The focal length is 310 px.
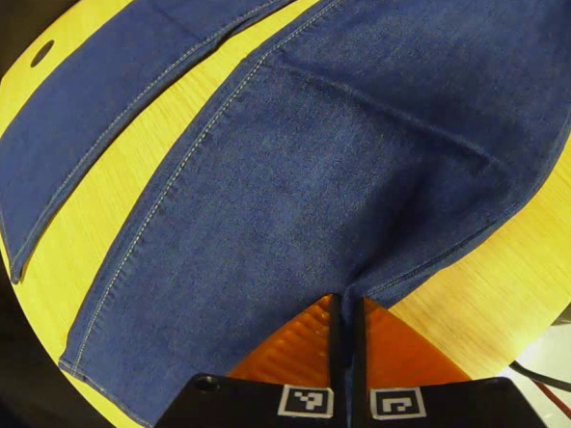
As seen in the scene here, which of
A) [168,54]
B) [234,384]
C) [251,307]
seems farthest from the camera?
[168,54]

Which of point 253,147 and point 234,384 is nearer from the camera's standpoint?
point 234,384

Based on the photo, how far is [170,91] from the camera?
21.4cm

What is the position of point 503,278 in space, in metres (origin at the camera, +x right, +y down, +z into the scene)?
(0.109, 0.041, 0.127)

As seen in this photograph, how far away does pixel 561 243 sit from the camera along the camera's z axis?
0.389 feet

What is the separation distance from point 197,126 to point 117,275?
127mm

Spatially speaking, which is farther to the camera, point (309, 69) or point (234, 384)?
point (309, 69)

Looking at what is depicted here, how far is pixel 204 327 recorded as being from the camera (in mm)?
162

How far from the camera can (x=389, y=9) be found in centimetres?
17.0

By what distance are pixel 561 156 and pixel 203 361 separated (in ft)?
0.825

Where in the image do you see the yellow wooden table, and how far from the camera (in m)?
(537, 256), 0.123 m

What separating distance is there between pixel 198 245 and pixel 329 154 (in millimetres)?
94

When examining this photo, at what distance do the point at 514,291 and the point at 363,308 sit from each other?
8.4cm

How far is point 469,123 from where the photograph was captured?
141 millimetres

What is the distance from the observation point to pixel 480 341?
0.126 meters

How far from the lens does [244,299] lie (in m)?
0.158

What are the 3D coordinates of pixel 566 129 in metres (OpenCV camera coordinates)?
(0.168, -0.055, 0.122)

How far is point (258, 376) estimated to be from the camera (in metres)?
0.087
